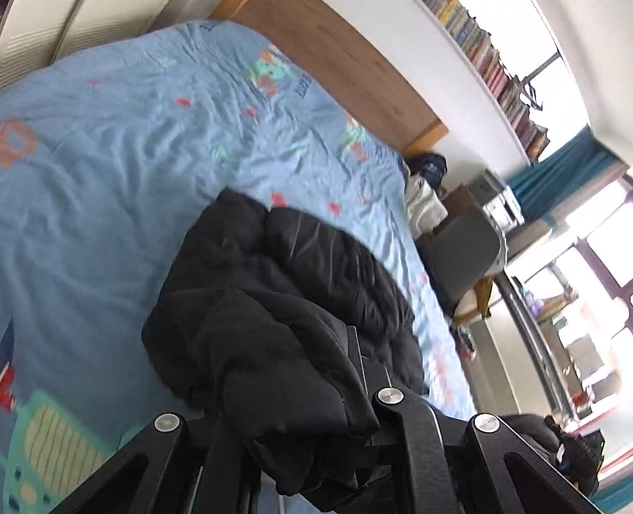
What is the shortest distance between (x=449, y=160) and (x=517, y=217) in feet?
2.27

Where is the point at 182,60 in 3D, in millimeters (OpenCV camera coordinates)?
(-440, -631, 798)

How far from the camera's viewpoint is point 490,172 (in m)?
1.97

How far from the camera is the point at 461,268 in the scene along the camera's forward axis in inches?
61.63

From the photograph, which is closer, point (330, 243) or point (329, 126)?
point (330, 243)

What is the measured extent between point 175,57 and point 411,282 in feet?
3.58

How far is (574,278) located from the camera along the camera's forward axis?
5.572ft

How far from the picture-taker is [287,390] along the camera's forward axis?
0.07 m

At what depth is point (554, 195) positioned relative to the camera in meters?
1.94

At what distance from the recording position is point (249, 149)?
74.1cm

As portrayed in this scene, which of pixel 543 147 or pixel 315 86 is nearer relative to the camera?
pixel 315 86

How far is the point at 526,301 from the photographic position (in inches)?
64.81

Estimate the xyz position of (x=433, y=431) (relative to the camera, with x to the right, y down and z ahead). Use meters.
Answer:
(0.028, 0.043, 0.064)

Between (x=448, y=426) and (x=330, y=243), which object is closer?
(x=448, y=426)

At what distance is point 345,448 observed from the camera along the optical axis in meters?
0.07

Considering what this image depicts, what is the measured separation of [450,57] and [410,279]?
1.46m

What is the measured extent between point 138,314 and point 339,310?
26.1cm

